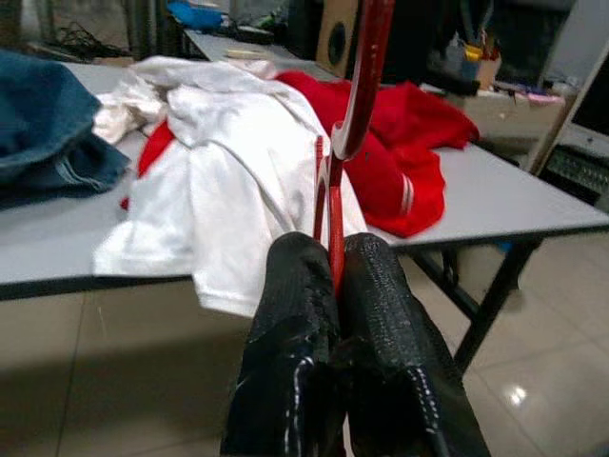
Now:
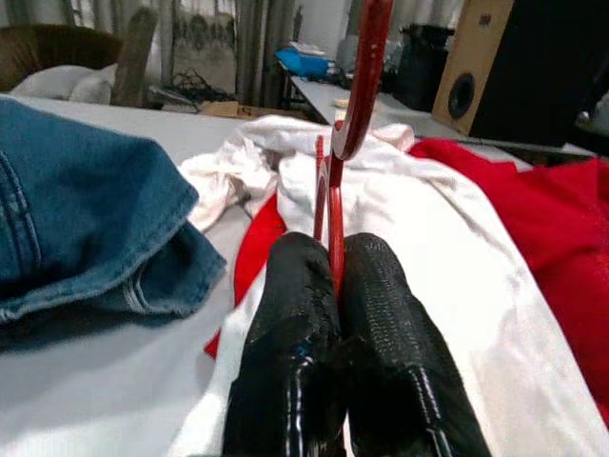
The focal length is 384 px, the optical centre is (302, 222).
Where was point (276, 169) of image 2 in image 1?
[166, 100]
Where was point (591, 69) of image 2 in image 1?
[434, 19]
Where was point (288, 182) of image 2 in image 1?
[175, 106]
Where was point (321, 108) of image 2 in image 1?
[213, 58]
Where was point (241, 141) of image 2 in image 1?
[134, 80]
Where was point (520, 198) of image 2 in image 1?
[331, 102]
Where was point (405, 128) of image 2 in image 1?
[268, 63]
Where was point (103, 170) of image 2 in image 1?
[24, 85]
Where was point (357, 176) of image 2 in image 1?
[223, 97]
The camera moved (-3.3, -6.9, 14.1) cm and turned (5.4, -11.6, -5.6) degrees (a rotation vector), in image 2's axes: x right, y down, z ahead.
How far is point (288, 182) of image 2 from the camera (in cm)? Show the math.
In image 1: (175, 106)
Lens distortion: small
Corrected for the turn = (175, 106) rotated by (-5.4, 11.6, 5.6) degrees = (268, 141)
Disparity in y = 141 - 182 = -41 px
Pixels from centre = 141 - 222 = -81 px
Depth = (focal length × move down - pixels from centre × move ahead) / disparity = (384 × (-6.9) - (-81) × 14.1) / (-41) = (-2649.6 - (-1142.1)) / (-41) = -1507.5 / (-41) = 36.8 cm
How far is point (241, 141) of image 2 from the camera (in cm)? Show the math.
In image 1: (134, 80)
Lens distortion: small
Corrected for the turn = (134, 80) rotated by (-5.4, 11.6, 5.6) degrees = (235, 116)
Disparity in y = 116 - 141 = -25 px
Pixels from centre = 116 - 222 = -106 px
Depth = (focal length × move down - pixels from centre × move ahead) / disparity = (384 × (-6.9) - (-106) × 14.1) / (-25) = (-2649.6 - (-1494.6)) / (-25) = -1155 / (-25) = 46.2 cm
